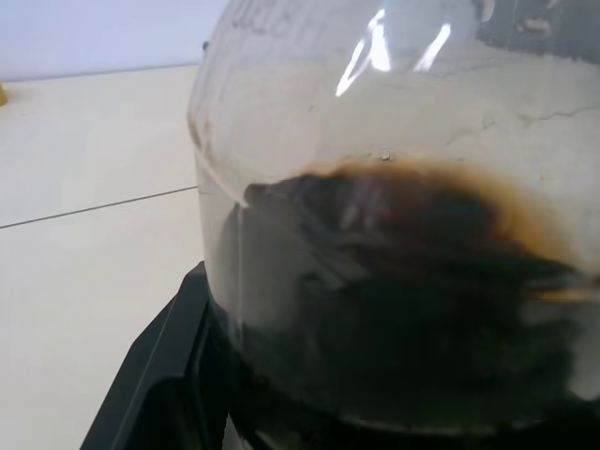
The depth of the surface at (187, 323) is 6.7 cm.
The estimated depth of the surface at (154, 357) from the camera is 6.2 cm.
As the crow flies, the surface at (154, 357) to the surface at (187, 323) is 0.8 cm.
